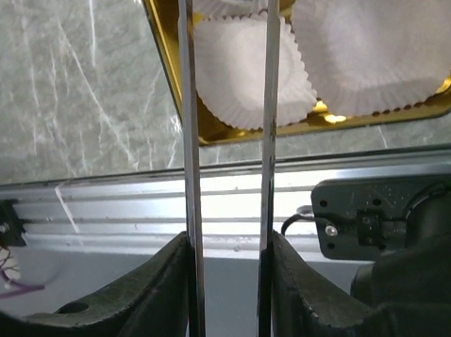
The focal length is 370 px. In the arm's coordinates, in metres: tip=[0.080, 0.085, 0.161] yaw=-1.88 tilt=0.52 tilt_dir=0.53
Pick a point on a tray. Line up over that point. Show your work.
Tray: at (159, 0)
Spot straight below the gripper: (315, 130)
Offset right in the picture ≈ -0.104 m
Offset up in the picture ≈ 0.080 m
Picture right, in the arm's axes = (cos(yaw), sin(yaw)) = (cos(-1.88), sin(-1.88)) = (-0.304, -0.953)
Picture up, in the arm's axes = (-sin(yaw), cos(yaw)) = (0.953, -0.304)
Move = offset right × picture right + offset up × picture up = -0.104 × (-0.304, -0.953) + 0.080 × (0.953, -0.304) = (0.108, 0.075) m
Goal = tip + move = (0.080, 0.085) + (0.108, 0.075) = (0.188, 0.160) m
Length of the move = √(0.108² + 0.075²) = 0.131 m
Lined up to begin with (within 0.02 m)? 0.131 ≥ 0.02, so no
